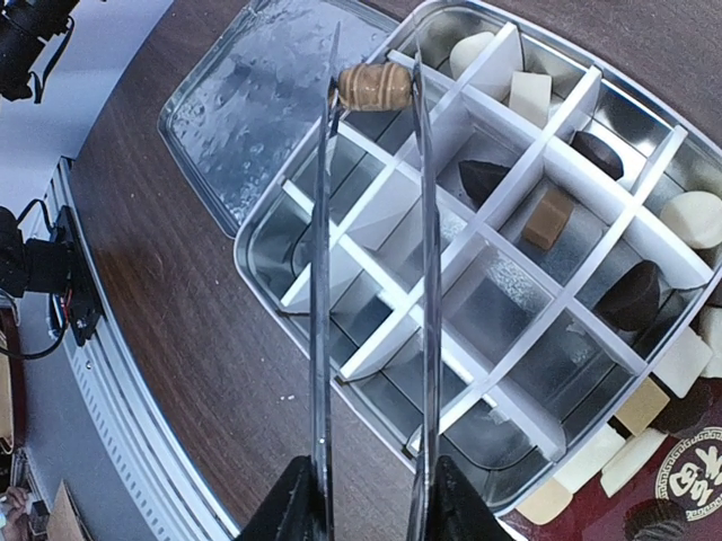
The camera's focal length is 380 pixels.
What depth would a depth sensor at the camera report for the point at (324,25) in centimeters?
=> 25.4
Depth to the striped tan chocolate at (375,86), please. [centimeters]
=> 14.3
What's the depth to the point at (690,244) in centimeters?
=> 12.5
